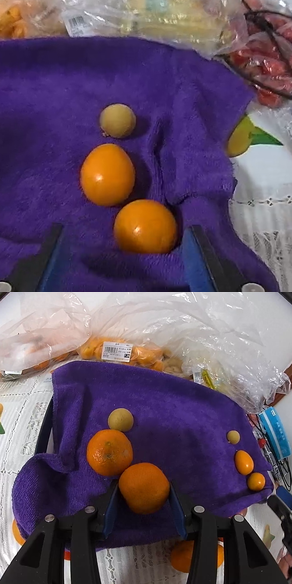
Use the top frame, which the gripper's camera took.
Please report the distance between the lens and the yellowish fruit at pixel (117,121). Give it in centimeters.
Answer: 21.3 cm
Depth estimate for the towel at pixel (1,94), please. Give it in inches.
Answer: 10.2 in
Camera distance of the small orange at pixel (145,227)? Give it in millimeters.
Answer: 146 mm
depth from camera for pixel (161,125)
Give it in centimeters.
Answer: 22.7 cm
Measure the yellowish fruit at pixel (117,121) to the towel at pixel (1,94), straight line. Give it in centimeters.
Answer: 12.6 cm
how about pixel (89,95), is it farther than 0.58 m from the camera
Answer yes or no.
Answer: no
